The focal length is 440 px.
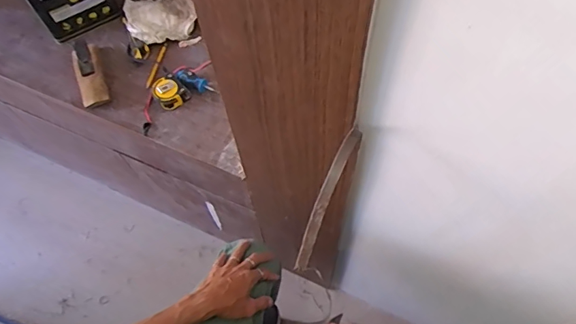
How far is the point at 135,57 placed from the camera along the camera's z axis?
3.250ft

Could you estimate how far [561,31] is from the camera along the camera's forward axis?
1.053ft

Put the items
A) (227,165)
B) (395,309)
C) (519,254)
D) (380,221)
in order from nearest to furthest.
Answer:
(519,254) → (380,221) → (227,165) → (395,309)

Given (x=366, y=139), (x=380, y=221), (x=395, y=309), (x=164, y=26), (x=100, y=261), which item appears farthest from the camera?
(x=100, y=261)

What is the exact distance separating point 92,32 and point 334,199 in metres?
0.711

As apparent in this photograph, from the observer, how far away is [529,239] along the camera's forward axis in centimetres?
58.4

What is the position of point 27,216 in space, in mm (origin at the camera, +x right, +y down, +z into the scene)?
(-917, 193, 1559)

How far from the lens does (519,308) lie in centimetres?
82.7

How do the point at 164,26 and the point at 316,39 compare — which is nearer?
the point at 316,39

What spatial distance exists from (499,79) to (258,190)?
576mm

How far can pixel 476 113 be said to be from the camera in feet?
1.399

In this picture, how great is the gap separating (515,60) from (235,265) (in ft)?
1.693

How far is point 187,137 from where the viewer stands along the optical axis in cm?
91.3

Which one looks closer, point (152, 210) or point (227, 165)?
point (227, 165)

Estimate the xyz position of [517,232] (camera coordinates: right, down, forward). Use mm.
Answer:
(298, 92, 577)

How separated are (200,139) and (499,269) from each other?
59.7cm

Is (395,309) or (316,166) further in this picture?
(395,309)

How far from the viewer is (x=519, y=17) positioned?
32.7 centimetres

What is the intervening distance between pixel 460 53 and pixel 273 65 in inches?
7.88

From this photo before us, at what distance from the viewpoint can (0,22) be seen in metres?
1.105

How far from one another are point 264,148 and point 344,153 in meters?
0.231

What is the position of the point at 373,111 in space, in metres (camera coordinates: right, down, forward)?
(0.097, -0.058, 0.505)

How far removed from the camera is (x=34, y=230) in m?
1.548
